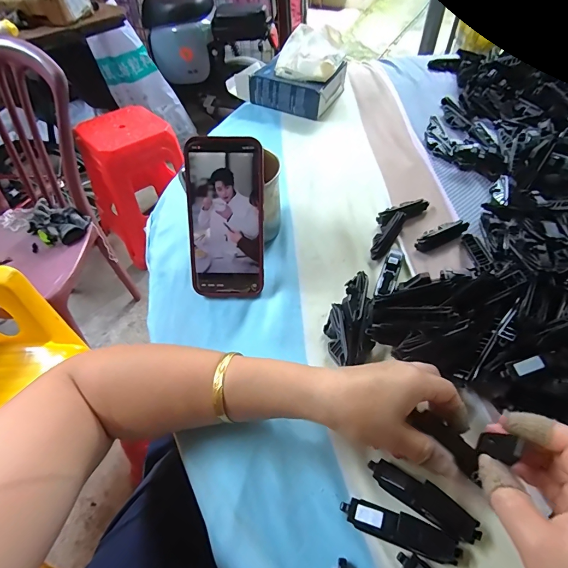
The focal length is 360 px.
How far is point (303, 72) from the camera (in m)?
0.625
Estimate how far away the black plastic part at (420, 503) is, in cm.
26.6
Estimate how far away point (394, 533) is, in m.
0.245
